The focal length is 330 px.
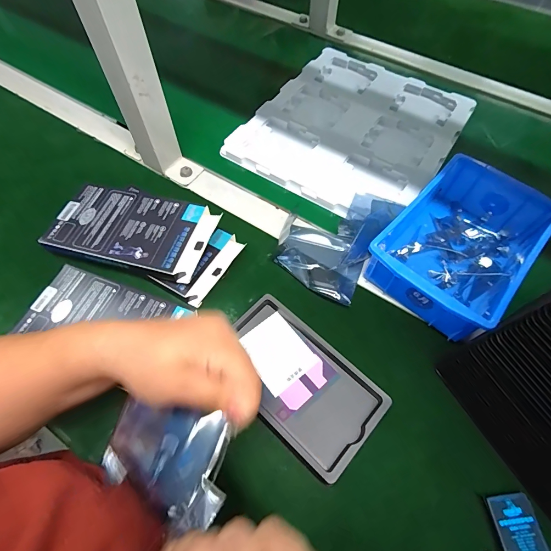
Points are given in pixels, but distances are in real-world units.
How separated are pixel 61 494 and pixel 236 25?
939mm

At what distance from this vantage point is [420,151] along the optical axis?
48.1 centimetres

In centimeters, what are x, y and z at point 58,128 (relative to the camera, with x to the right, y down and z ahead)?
(-33.2, -22.5, 50.9)

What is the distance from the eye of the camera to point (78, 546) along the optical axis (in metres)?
0.190

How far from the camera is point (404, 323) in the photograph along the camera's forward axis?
36.7cm

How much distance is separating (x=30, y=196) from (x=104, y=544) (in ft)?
1.423

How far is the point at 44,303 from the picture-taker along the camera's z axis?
0.352 m

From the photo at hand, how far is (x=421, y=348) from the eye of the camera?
1.154ft

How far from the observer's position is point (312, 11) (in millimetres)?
647

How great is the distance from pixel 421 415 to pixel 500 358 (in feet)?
0.322

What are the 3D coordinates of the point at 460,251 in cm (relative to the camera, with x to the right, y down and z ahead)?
(22.3, -2.9, 40.0)

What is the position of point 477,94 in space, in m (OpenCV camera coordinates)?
(0.333, -0.298, 0.548)

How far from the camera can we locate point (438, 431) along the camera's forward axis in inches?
12.26

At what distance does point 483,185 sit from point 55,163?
1.898ft

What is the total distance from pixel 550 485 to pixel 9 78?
897mm

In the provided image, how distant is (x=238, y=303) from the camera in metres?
0.371

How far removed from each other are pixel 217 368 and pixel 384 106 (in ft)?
1.666

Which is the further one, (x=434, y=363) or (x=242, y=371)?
(x=434, y=363)

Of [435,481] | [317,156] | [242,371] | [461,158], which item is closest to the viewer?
[242,371]

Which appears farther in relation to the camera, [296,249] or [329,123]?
[329,123]

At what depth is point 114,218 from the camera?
1.248 feet

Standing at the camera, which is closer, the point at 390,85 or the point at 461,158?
the point at 461,158

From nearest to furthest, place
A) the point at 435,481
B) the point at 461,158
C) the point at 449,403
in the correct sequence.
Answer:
the point at 435,481 < the point at 449,403 < the point at 461,158
